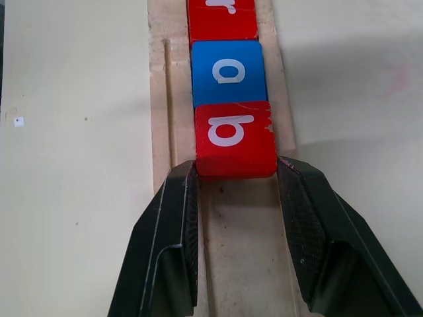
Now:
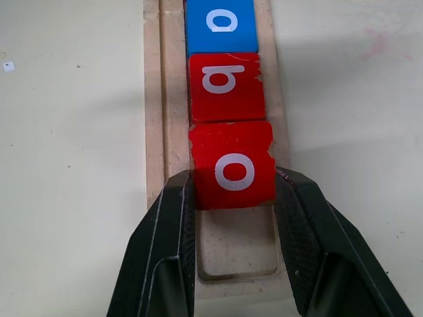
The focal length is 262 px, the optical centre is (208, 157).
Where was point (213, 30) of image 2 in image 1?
[219, 82]
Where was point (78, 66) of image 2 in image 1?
[85, 118]
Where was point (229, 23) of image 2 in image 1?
[236, 73]
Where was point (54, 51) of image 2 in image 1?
[62, 105]
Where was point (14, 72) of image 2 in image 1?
[24, 127]
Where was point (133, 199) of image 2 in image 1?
hidden
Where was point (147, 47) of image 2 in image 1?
[154, 99]
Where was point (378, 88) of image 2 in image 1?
[395, 132]
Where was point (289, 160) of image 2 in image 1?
hidden
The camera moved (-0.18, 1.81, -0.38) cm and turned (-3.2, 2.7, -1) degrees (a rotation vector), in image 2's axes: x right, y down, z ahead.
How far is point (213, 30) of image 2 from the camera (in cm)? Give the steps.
Match in image 1: (219, 82)
Lens distortion: small
With the camera's turn undone = (219, 82) rotated by (3.2, -2.7, 1) degrees = (208, 66)
Disparity in y = 66 - 30 = 36 px
Pixels from centre = 66 - 157 = -91 px
Depth = (focal length * move down - pixels from centre * move ahead) / disparity = (262 * 1.81 - (-91) * (-0.38)) / 36 = (474.22 - 34.58) / 36 = 439.64 / 36 = 12.2 cm
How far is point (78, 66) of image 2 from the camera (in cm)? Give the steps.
Match in image 1: (85, 118)
Lens distortion: small
With the camera's turn undone = (85, 118) rotated by (3.2, -2.7, 1) degrees = (69, 99)
Disparity in y = 99 - 66 = 33 px
Pixels from centre = 99 - 157 = -58 px
Depth = (focal length * move down - pixels from centre * move ahead) / disparity = (262 * 1.81 - (-58) * (-0.38)) / 33 = (474.22 - 22.04) / 33 = 452.18 / 33 = 13.7 cm
